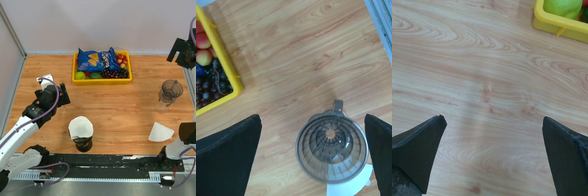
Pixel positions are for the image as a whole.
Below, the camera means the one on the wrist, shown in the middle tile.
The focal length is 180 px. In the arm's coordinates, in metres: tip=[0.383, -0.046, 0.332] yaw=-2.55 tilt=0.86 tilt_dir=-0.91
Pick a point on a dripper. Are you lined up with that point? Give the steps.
Dripper: at (331, 148)
Going straight down, the gripper lands at: (321, 102)
Gap right in the picture ≈ 0.024 m
Gap up in the picture ≈ -0.072 m
Picture right, in the arm's axes = (cos(yaw), sin(yaw)) = (cos(-2.55), sin(-2.55)) = (-0.830, -0.558)
Picture up, in the arm's axes = (-sin(yaw), cos(yaw)) = (0.558, -0.830)
Move = gap right × picture right + gap up × picture up = 0.024 × (-0.830, -0.558) + (-0.072) × (0.558, -0.830) = (-0.060, 0.046) m
Goal = tip + move = (0.383, -0.046) + (-0.060, 0.046) = (0.323, 0.000) m
Length of the move = √((-0.060)² + 0.046²) = 0.076 m
Lined up (within 0.02 m)? 0.076 ≥ 0.02, so no
